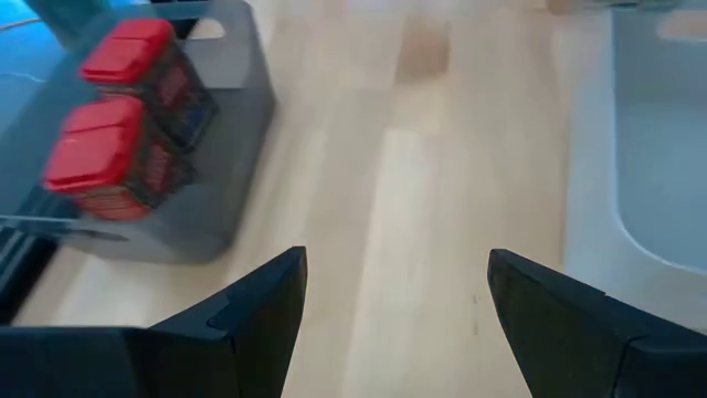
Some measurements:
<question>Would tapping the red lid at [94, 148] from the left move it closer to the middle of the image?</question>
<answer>yes</answer>
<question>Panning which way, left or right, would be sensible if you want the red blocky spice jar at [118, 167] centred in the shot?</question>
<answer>left</answer>
